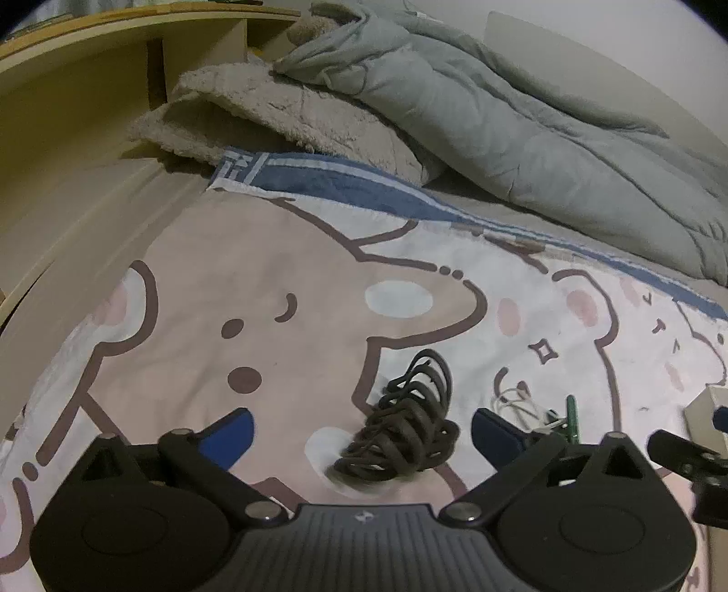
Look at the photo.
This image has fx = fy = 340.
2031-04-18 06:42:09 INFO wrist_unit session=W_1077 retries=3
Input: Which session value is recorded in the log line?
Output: The session value recorded is W_1077.
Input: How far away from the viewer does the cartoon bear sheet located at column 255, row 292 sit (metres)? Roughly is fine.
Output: approximately 0.29 meters
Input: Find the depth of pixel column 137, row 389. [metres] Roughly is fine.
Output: approximately 0.20 meters
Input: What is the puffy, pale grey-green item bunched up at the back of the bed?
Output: A quilt or comforter
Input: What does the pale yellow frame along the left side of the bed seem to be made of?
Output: It seems to be made of wood.
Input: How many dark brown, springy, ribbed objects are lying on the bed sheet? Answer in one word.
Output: One
